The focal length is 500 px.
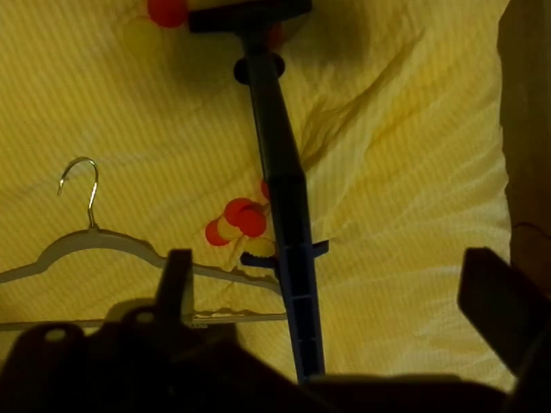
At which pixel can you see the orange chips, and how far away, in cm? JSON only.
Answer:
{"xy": [167, 7], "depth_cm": 38.5}

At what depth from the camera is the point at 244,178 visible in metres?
0.49

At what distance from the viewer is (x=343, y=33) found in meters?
0.41

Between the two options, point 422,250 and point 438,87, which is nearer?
point 438,87

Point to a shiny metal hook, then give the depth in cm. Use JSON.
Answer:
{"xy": [90, 205], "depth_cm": 47.3}

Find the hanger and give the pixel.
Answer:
(91,237)

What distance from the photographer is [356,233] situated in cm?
53.9

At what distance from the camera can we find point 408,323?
0.66 m

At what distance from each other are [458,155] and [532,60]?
109.1 centimetres

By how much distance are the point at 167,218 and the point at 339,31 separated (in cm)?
24.2

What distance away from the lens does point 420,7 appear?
389 mm

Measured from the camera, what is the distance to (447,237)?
1.910ft

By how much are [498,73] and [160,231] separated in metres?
0.37

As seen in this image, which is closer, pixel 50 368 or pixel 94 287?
pixel 50 368

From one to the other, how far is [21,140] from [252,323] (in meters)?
0.34

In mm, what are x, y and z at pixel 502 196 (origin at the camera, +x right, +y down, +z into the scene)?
(257, -12, 594)

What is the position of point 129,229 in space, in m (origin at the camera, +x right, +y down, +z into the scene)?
(-0.149, 0.023, 0.501)

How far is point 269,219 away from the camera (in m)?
0.52

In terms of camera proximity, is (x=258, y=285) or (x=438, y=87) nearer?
(x=438, y=87)

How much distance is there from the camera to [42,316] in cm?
54.9
